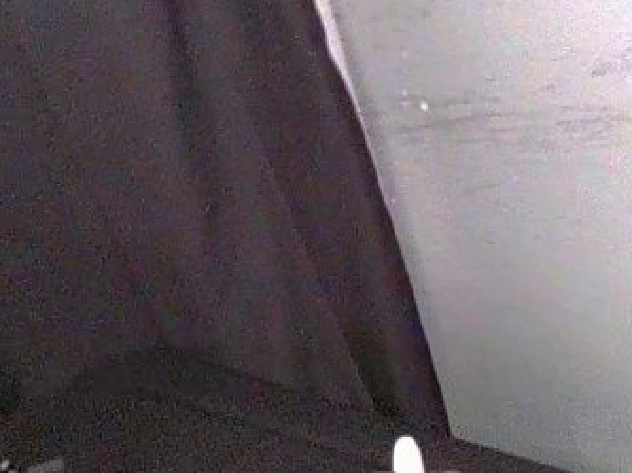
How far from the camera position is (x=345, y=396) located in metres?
0.973

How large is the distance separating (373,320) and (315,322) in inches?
2.96

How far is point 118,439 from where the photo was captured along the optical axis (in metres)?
0.692

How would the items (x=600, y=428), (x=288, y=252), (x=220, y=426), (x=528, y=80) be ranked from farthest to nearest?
(x=288, y=252) → (x=600, y=428) → (x=528, y=80) → (x=220, y=426)

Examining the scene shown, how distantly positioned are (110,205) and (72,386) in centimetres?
20.5

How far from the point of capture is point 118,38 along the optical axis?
31.86 inches

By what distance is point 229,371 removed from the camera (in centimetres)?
75.6

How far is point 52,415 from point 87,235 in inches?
7.70

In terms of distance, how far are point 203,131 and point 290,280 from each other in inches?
8.37

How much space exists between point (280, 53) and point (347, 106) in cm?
9.8

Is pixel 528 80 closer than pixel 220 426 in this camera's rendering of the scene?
No

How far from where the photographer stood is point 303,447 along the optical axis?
22.79 inches

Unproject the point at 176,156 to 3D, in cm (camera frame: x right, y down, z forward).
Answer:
(-15.7, -9.2, 86.0)

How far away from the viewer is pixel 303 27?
83.6 centimetres

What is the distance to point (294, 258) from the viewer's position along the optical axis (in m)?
0.926

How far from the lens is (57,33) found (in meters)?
0.786

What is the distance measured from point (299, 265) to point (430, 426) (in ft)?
0.939

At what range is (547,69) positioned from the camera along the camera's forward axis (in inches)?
27.14

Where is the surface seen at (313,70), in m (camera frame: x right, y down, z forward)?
(-0.002, -0.189, 0.848)

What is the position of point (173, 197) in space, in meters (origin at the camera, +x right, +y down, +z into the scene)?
(-0.163, -0.045, 0.871)

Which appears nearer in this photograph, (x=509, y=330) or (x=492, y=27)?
(x=492, y=27)

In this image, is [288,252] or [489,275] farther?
[288,252]

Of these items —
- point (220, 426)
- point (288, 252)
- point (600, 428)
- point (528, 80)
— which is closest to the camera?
point (220, 426)
